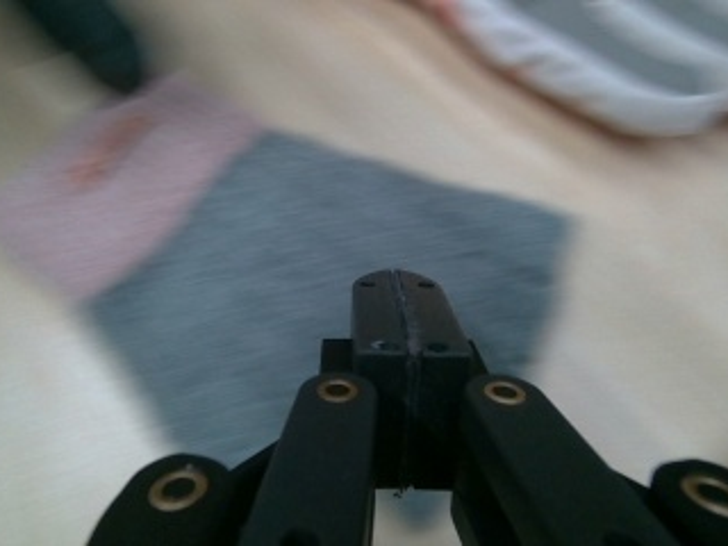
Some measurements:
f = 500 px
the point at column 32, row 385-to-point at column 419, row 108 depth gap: 41 mm
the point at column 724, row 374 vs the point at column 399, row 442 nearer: the point at column 399, row 442
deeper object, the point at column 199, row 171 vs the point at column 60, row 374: the point at column 199, row 171
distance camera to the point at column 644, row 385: 133 mm
